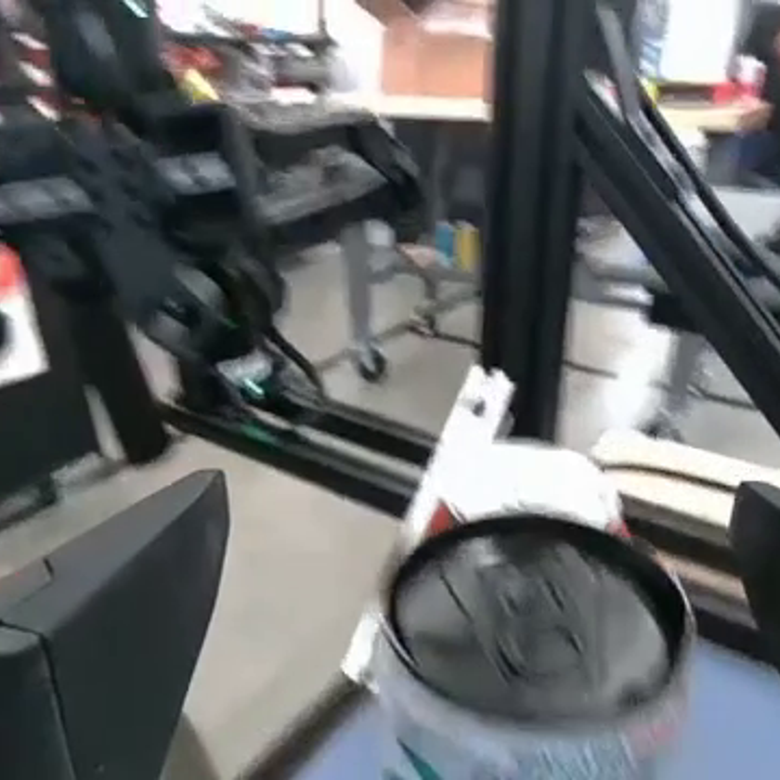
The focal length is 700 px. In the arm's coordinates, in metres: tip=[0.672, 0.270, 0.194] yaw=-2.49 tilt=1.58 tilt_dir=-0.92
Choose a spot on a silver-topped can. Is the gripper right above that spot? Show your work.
Silver-topped can: pixel (534, 625)
Spot straight below the gripper: (483, 641)
Error right in the image: about 0.009 m
Error up in the image: about 0.003 m
Image right, in the arm's axes = (cos(yaw), sin(yaw)) = (cos(-2.49), sin(-2.49)) = (-0.795, -0.606)
Image up, in the arm's axes = (-sin(yaw), cos(yaw)) = (0.606, -0.795)
Move = error right * image right + error up * image up = 0.009 * (-0.795, -0.606) + 0.003 * (0.606, -0.795) = (-0.005, -0.008) m
Goal = tip + move = (0.672, 0.270) + (-0.005, -0.008) = (0.667, 0.262) m
Distance to move = sqrt((-0.005)^2 + (-0.008)^2) = 0.009 m
Lined up (within 0.02 m)? 0.009 < 0.02, so yes
